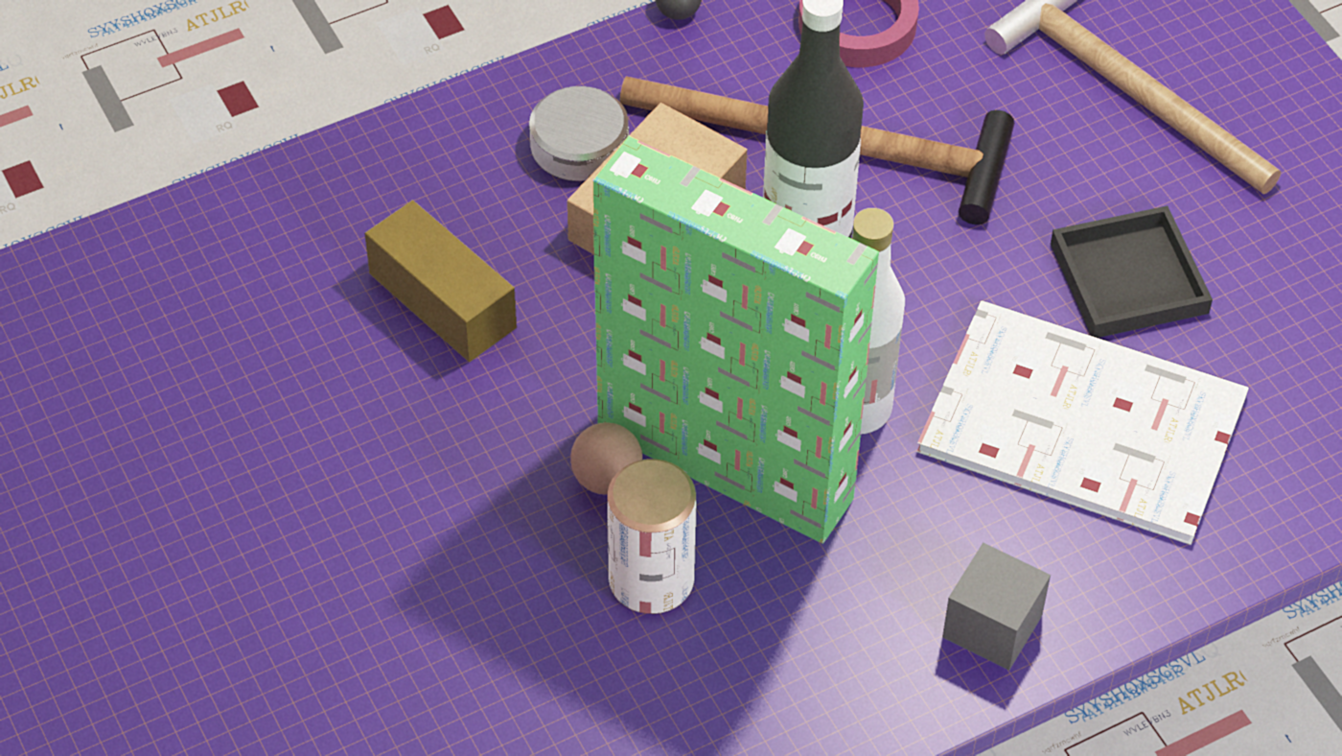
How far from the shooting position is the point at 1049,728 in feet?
9.85

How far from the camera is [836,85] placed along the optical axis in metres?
2.29

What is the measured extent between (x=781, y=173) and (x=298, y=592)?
50.9 cm

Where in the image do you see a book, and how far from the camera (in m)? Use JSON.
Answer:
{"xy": [1084, 421], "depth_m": 2.366}

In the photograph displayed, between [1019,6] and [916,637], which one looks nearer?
[916,637]

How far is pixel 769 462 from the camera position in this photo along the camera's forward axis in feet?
7.43

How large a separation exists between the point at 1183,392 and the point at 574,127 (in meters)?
0.56

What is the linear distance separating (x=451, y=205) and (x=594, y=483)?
0.34 meters

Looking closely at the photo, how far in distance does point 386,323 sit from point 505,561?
25.7 cm

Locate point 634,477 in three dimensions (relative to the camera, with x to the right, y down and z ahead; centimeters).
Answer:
(-2.8, 7.4, 219.8)

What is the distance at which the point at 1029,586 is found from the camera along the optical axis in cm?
221.9

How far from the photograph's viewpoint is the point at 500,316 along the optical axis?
7.879 ft

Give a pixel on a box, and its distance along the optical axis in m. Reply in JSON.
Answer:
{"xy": [441, 280], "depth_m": 2.392}

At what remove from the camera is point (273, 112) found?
11.449ft

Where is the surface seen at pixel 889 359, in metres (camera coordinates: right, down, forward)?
(0.171, -0.015, 2.304)

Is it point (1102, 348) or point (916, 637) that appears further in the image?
point (1102, 348)

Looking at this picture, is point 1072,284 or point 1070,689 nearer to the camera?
point 1070,689

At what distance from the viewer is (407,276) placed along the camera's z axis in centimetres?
240.5

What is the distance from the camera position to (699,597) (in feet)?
7.48
